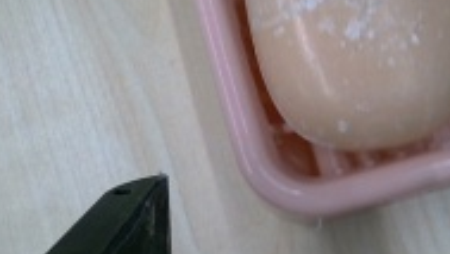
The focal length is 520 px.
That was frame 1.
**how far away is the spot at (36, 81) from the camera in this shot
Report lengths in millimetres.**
181 millimetres

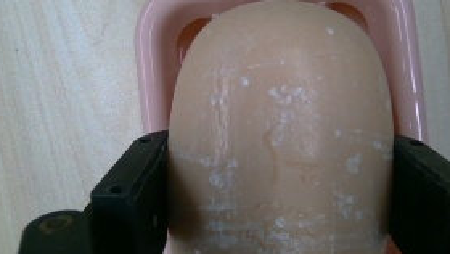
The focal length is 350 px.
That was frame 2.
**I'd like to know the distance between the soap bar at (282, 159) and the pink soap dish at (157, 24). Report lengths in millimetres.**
61 millimetres

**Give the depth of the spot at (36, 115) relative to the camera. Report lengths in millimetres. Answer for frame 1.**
179 millimetres

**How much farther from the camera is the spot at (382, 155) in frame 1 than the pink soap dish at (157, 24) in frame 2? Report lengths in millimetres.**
25 millimetres

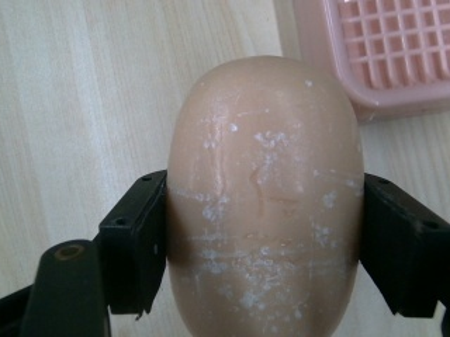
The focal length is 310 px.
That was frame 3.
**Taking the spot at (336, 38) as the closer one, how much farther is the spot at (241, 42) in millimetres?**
33 millimetres

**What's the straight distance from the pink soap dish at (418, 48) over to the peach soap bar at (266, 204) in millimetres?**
128 millimetres

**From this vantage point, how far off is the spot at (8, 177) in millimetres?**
157 millimetres

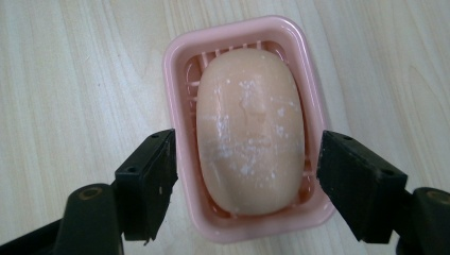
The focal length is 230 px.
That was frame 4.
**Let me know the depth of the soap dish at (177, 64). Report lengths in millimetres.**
135 millimetres

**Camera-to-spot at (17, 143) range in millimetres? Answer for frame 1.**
178 millimetres

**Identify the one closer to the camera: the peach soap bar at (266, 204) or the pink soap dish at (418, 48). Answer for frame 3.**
the peach soap bar

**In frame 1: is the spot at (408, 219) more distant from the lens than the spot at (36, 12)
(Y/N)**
N

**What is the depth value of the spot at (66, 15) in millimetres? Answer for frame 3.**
161 millimetres

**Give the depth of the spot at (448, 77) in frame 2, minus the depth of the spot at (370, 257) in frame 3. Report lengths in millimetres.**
54 millimetres

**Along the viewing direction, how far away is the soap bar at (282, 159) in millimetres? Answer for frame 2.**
69 millimetres

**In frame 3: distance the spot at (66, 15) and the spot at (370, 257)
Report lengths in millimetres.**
180 millimetres

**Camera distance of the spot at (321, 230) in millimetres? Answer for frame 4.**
156 millimetres

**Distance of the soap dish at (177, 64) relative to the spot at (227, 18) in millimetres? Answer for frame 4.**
62 millimetres

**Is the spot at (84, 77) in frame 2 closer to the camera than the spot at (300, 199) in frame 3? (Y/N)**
N

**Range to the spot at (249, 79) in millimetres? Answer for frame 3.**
73 millimetres

